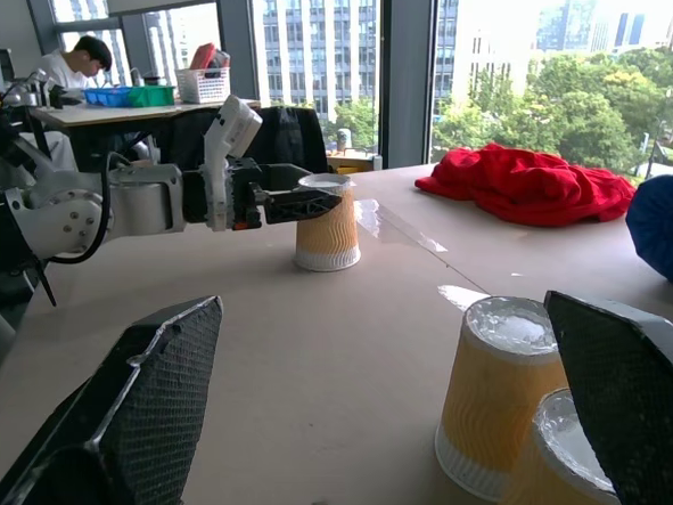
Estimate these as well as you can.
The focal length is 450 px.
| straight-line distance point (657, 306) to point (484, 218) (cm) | 24 |
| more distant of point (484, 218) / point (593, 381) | point (484, 218) |
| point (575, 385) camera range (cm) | 9 |
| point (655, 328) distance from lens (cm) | 7 |
